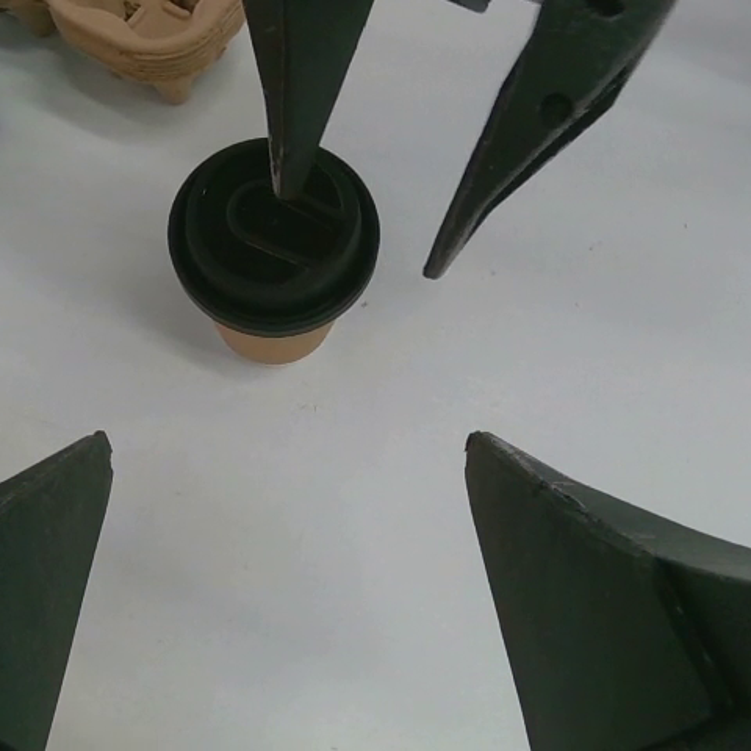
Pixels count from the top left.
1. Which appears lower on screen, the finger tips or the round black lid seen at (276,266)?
The finger tips.
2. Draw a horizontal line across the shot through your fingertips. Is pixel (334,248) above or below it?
Above.
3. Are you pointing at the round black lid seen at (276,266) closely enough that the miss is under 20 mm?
No
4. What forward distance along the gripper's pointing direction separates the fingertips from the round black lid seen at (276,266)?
Approximately 11.2 cm.
